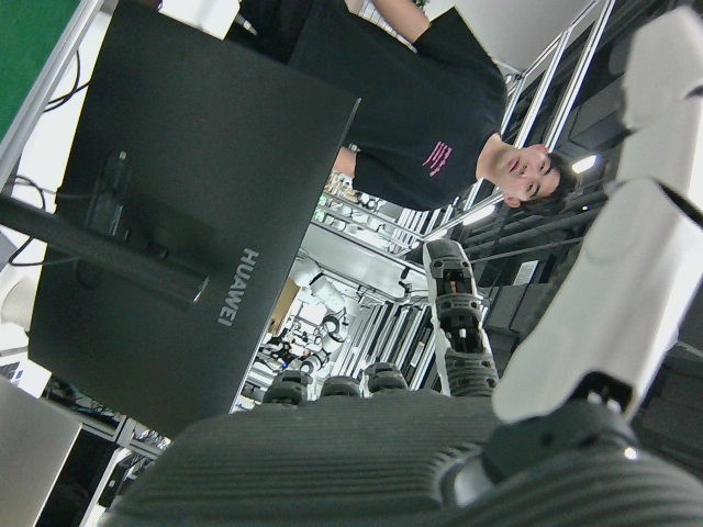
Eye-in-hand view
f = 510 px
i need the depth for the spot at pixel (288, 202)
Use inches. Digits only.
23.5
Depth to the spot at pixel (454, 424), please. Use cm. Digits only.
9.2
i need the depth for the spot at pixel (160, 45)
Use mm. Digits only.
581
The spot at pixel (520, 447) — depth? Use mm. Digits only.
73
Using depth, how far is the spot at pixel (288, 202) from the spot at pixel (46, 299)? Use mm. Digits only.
373
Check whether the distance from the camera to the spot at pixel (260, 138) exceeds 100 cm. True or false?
False.
